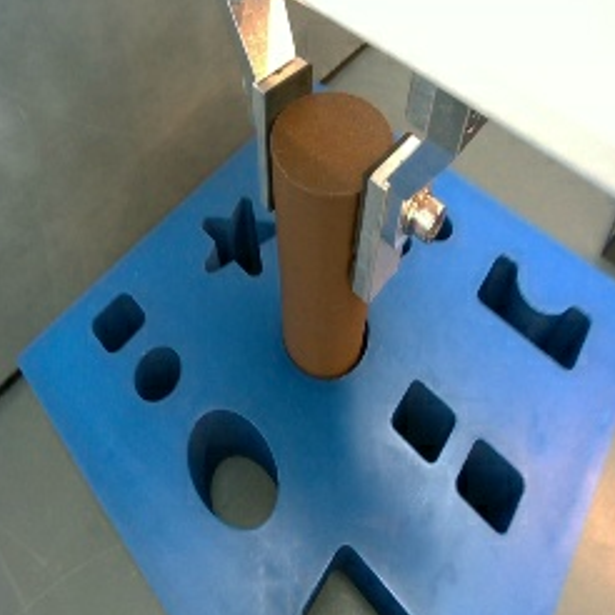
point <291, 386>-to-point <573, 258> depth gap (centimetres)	3.2
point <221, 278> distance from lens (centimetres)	20.9
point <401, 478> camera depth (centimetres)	16.5
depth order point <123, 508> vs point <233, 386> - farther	point <233, 386>
